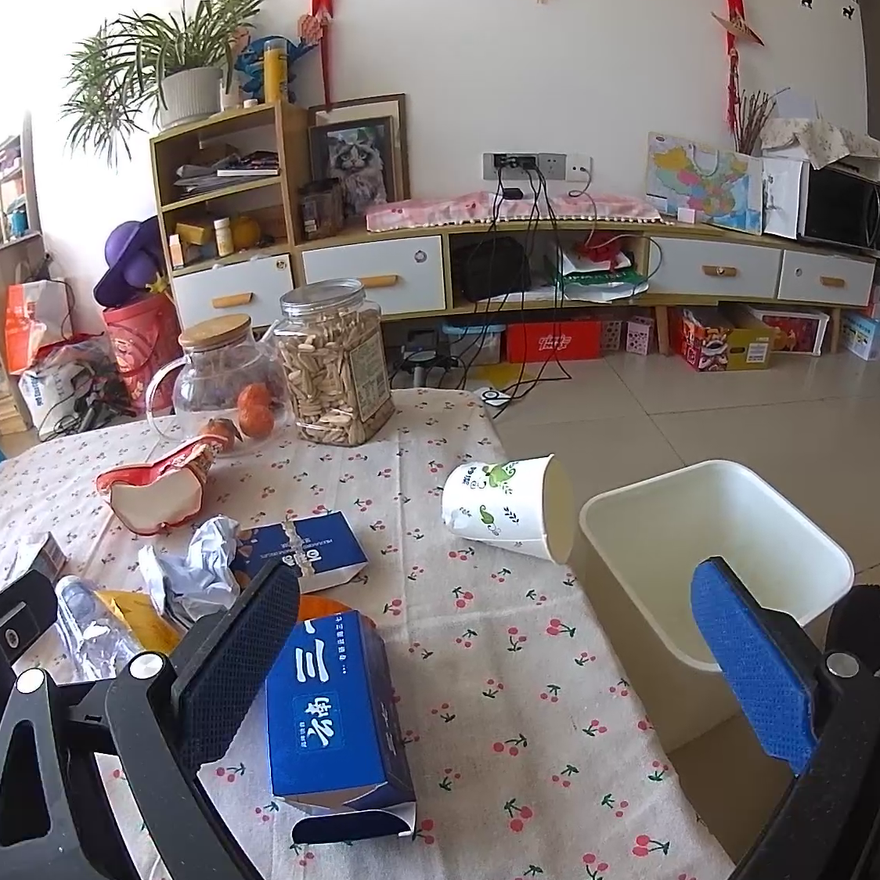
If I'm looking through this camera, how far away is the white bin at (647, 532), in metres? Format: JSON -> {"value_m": 0.507}
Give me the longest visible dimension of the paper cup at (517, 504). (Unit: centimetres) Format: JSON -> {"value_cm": 9.1}
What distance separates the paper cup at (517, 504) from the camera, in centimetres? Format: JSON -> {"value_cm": 30.0}
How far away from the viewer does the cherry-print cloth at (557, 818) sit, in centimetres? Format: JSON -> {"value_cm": 17.6}
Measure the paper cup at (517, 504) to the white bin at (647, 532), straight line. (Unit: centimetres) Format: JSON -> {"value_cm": 26.5}
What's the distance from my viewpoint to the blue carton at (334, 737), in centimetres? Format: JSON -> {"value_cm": 17.8}
